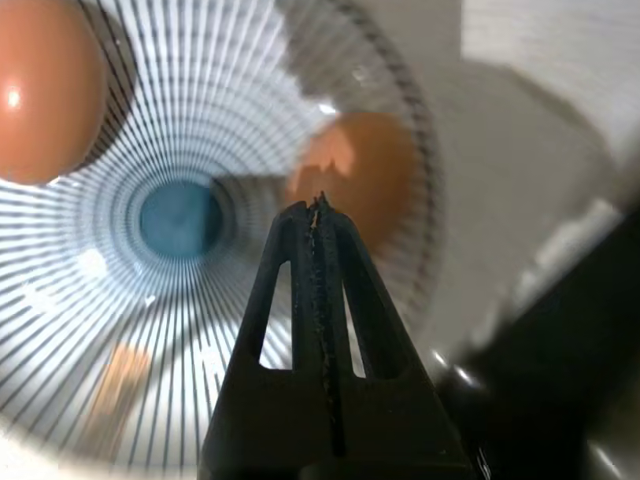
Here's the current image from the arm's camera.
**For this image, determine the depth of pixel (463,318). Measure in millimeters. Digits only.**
226

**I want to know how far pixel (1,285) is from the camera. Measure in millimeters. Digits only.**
177

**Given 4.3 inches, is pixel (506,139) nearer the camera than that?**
Nope.

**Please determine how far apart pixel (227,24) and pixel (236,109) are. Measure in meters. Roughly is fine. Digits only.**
0.03

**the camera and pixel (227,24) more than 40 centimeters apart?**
Nope.

